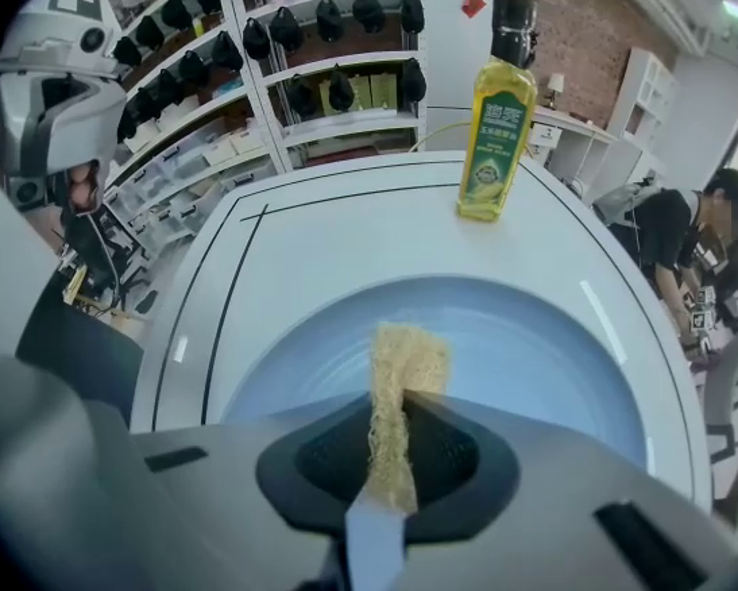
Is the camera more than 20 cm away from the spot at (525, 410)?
No
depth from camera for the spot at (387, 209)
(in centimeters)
Around 22.3 cm.
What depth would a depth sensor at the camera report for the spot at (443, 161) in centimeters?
Approximately 28.0 cm.
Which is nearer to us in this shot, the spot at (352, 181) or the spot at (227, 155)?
The spot at (352, 181) is closest.
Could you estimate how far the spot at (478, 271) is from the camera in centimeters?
Approximately 16.0 cm.
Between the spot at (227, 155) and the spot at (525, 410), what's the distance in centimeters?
Somewhere around 190.4 cm.
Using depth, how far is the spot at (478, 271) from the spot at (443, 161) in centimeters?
About 23.4 cm, straight-line.
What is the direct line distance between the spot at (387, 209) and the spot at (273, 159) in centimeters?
Roughly 151.7 cm.
